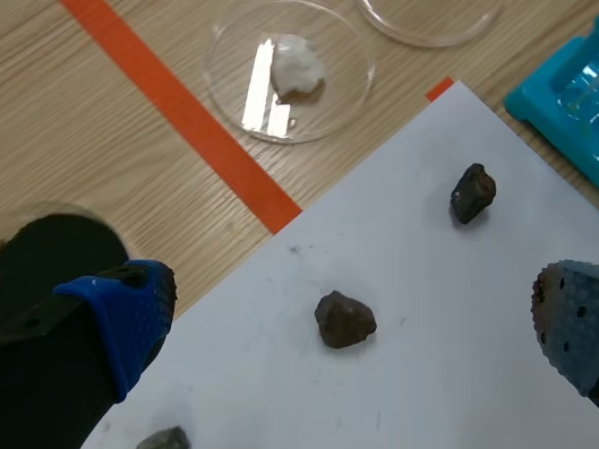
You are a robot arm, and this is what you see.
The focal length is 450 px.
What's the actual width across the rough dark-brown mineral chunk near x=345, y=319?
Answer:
I'd estimate 2.4 cm.
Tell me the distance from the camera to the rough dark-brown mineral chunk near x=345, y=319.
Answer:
Estimated at 19.6 cm.
